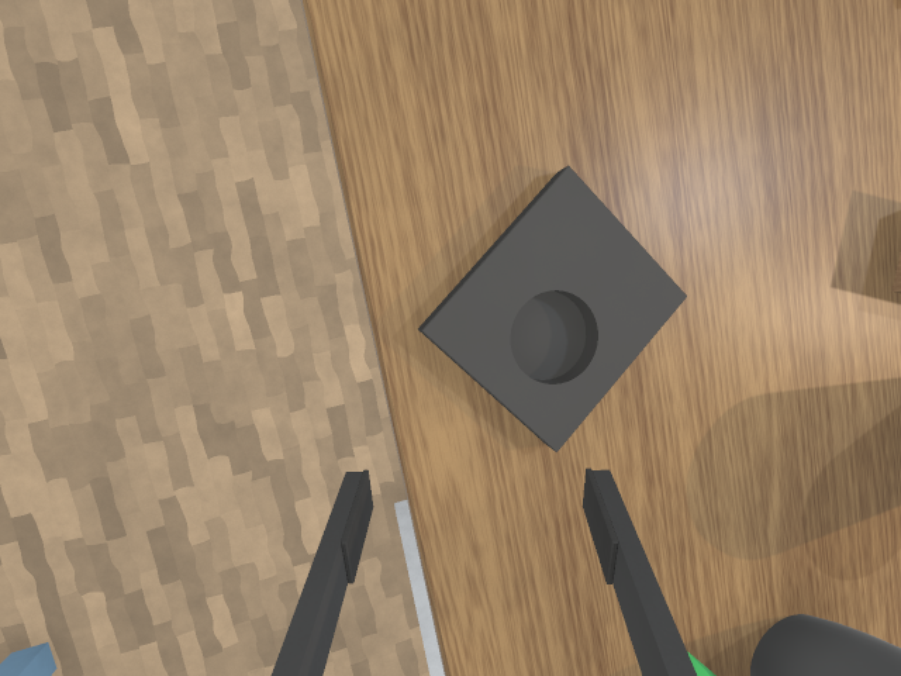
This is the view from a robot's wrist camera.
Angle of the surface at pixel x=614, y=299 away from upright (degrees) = 90
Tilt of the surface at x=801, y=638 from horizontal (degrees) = 73
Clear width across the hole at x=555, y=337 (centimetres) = 4
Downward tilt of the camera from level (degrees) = 77
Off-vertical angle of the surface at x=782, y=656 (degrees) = 17
